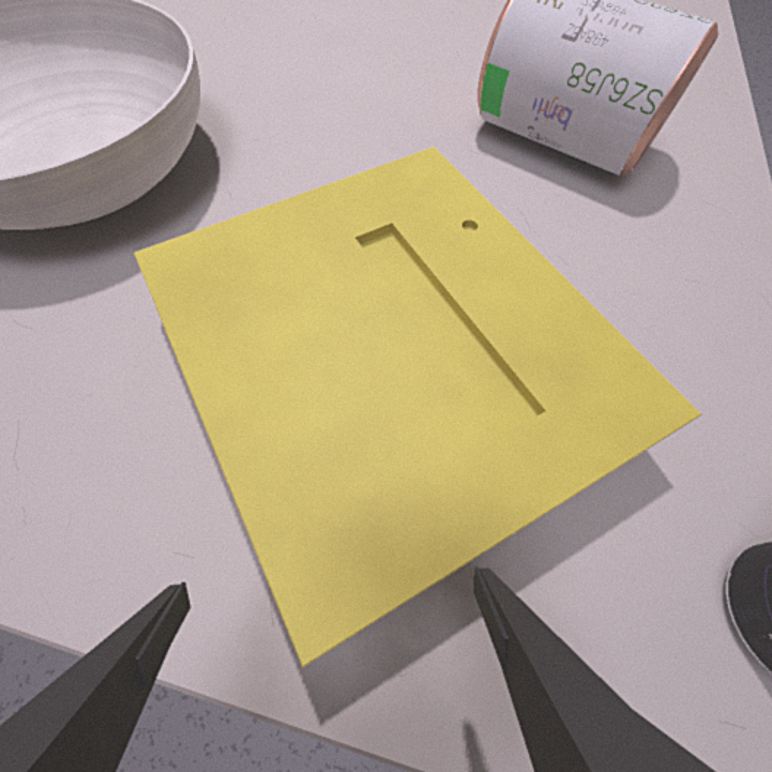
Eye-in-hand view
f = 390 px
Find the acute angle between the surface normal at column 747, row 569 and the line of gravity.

Around 90°

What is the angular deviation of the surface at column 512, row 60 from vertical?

Around 19°

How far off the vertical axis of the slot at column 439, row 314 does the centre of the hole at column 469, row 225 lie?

Around 6 cm

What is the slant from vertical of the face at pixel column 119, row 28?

Around 18°

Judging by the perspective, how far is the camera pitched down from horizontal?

Around 61°

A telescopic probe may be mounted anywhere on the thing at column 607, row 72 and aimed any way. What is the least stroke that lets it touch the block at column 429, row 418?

Around 7 cm

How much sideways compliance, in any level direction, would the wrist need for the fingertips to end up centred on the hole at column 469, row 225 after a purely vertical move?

Around 17 cm

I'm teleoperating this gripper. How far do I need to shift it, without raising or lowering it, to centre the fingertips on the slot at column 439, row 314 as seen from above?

Around 11 cm

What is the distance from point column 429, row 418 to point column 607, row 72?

Around 22 cm

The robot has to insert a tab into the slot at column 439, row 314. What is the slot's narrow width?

Around 2 cm

